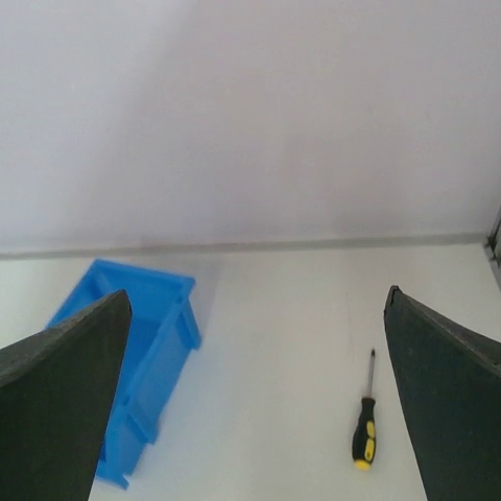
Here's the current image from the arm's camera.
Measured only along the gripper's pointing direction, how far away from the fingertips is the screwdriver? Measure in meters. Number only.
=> 0.073
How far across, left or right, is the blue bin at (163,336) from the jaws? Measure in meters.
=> left: 0.109
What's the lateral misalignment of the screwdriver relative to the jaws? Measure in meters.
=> right: 0.122
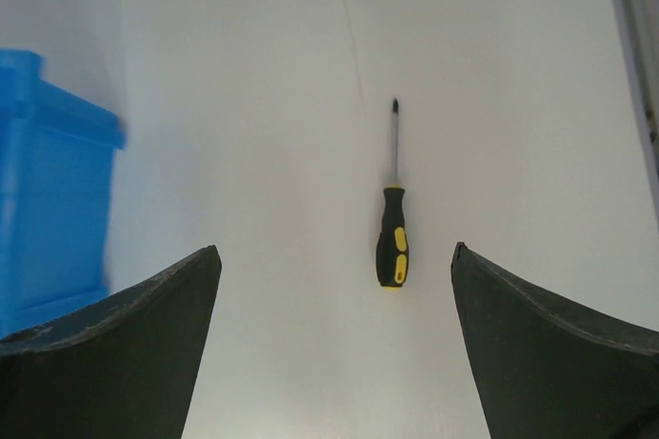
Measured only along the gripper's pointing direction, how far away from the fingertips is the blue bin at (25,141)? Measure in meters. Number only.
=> 0.111
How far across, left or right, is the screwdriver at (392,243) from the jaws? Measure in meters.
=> right: 0.045
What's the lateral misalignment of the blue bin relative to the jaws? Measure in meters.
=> left: 0.193
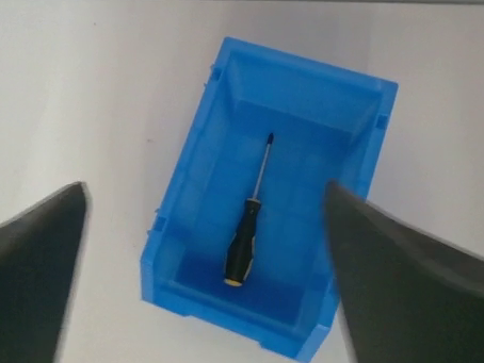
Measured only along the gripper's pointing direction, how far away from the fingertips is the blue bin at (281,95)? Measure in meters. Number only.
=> 0.238
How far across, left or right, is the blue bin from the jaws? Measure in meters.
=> right: 0.075
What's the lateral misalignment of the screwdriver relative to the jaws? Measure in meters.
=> right: 0.033
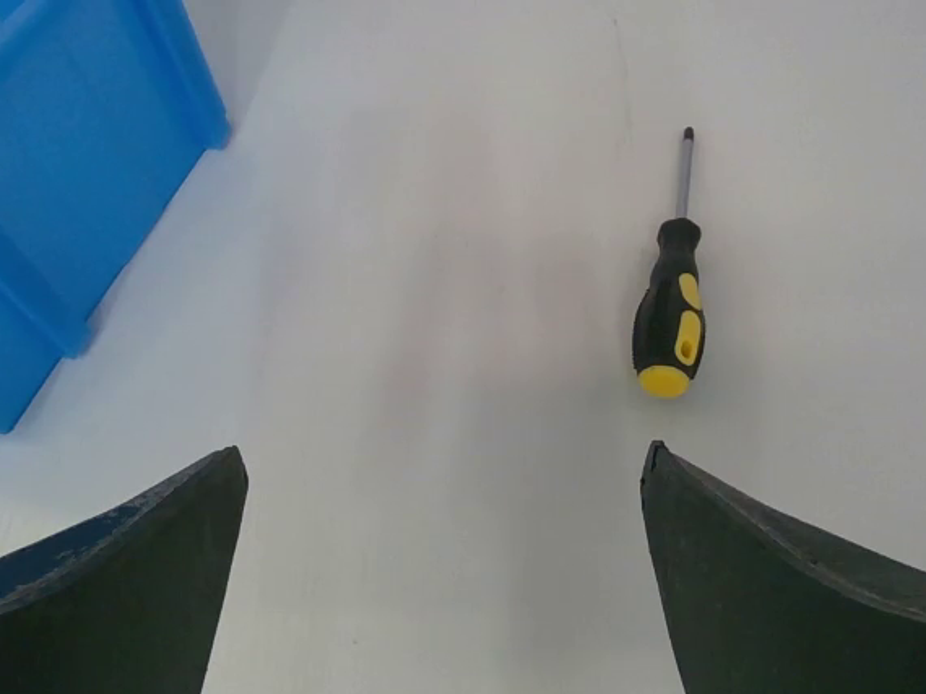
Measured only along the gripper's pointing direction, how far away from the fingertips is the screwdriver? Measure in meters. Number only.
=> 0.098
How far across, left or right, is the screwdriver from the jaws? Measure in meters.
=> right: 0.083
